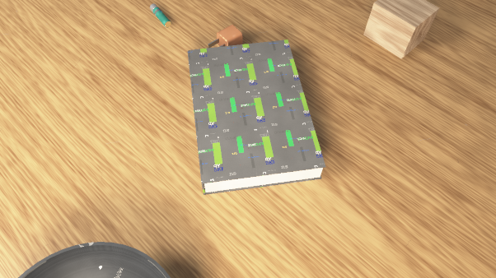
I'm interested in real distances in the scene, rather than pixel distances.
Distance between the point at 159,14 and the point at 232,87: 0.178 m
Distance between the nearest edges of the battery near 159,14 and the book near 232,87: 0.078 m
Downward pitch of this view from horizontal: 57°
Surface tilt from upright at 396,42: 0°
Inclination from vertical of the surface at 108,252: 27°
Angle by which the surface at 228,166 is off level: 0°
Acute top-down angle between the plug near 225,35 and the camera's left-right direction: 40°
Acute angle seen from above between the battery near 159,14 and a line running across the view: 55°
